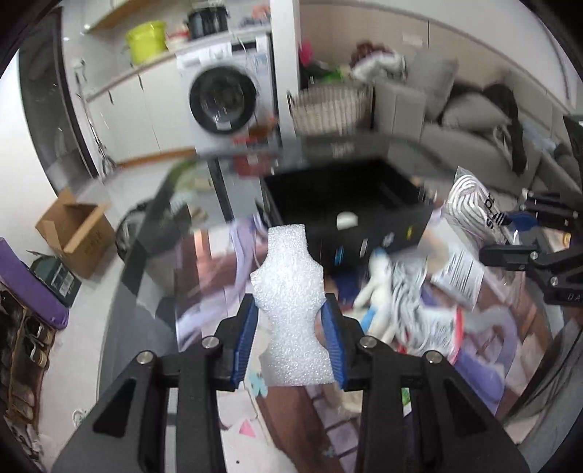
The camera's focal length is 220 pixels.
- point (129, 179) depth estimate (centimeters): 150.2
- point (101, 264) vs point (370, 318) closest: point (370, 318)
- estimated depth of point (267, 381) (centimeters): 9.9
